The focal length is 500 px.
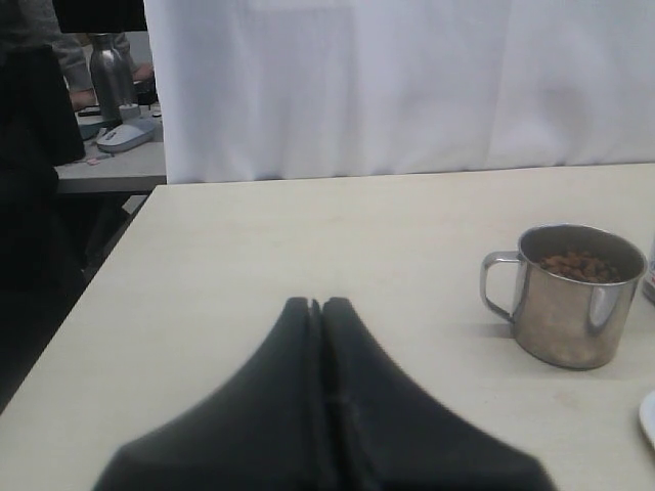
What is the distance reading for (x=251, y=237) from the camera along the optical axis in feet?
1.867

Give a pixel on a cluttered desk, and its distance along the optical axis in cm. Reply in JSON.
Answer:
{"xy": [113, 159], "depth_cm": 86.7}

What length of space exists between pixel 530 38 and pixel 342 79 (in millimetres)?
227

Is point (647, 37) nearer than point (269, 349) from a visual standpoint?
No

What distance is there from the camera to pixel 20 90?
0.808 meters

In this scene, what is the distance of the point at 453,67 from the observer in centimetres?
62.1

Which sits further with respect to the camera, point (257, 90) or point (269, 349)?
point (257, 90)

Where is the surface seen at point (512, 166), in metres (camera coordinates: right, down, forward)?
(0.254, -0.077, 0.690)

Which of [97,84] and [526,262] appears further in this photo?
[97,84]

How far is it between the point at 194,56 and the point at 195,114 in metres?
0.072

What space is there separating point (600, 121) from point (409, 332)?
1.423 feet

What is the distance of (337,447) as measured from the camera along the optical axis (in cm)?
7.6

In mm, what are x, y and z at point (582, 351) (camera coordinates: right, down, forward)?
(183, 91, 361)

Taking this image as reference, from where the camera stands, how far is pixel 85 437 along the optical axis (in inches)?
13.48

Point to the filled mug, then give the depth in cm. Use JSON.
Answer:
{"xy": [573, 297], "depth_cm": 34.1}

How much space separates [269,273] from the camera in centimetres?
50.3

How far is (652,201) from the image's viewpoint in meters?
0.591

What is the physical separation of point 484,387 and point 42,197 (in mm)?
711

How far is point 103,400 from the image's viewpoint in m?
0.370
